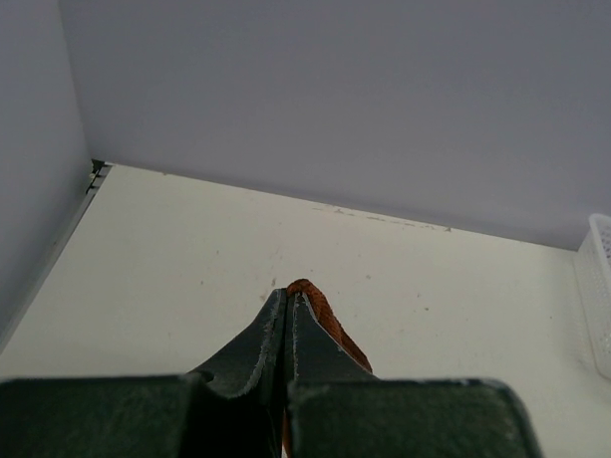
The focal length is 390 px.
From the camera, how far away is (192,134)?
663 millimetres

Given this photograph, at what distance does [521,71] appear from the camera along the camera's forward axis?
22.50 inches

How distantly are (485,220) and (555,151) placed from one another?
0.184m

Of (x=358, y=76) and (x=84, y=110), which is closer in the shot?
(x=358, y=76)

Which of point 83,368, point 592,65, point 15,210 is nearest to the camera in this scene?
point 83,368

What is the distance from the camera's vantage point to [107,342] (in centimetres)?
48.7

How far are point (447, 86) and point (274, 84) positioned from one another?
0.265 metres

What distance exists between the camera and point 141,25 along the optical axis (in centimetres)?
53.9

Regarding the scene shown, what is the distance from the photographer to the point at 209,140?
67.1cm

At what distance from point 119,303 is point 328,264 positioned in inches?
12.59

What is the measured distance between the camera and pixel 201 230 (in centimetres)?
64.1

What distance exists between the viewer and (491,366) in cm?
58.7

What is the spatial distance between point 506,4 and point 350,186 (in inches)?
14.42

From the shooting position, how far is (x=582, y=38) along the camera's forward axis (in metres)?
0.536

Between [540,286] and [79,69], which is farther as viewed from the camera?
[540,286]

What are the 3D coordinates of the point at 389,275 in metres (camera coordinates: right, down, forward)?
(0.144, 0.080, 0.666)

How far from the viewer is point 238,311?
1.831 ft

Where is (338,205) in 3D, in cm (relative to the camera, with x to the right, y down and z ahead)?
(6.5, -4.6, 77.0)

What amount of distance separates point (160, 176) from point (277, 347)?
2.214 ft

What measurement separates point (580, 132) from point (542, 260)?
0.269 meters

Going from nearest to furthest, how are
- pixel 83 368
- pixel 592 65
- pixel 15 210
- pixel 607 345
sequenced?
pixel 83 368
pixel 15 210
pixel 592 65
pixel 607 345

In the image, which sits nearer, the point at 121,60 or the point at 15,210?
the point at 15,210

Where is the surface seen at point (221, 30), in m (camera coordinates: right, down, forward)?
(-0.117, -0.277, 0.541)
